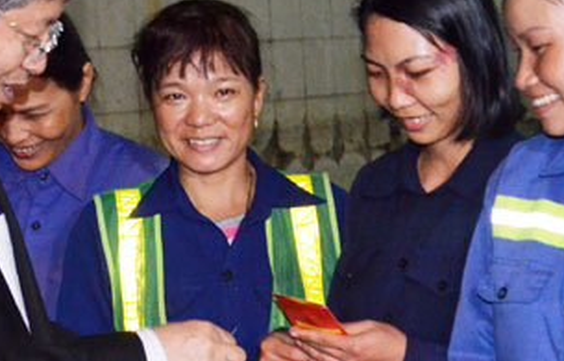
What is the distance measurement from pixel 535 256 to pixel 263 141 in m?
5.89

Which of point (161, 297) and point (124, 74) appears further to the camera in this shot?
point (124, 74)

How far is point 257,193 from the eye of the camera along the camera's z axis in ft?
9.14

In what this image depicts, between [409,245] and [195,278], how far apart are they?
531mm

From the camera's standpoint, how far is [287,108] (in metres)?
8.14

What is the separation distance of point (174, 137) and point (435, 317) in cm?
79

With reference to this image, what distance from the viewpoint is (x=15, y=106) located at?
10.8 ft

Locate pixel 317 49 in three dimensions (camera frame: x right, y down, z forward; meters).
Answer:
(0.25, -0.94, 8.32)

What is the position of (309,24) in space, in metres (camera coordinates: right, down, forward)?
(0.19, -1.10, 8.28)

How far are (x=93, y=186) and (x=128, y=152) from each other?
17cm

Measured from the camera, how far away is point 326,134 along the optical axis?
8.41 m

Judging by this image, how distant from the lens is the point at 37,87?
328 cm

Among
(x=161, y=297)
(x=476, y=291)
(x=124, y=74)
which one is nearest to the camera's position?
(x=476, y=291)

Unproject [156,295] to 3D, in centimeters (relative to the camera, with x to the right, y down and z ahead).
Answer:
(-30, 27, 271)

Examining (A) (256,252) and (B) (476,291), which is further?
(A) (256,252)

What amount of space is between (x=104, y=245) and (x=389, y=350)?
2.49ft

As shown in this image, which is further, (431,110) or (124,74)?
(124,74)

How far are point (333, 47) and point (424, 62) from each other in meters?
5.94

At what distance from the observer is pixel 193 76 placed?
280cm

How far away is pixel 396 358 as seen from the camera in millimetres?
2402

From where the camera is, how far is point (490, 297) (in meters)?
2.16

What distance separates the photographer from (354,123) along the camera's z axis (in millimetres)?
8610

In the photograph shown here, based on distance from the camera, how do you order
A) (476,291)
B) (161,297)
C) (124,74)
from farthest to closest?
(124,74) > (161,297) > (476,291)
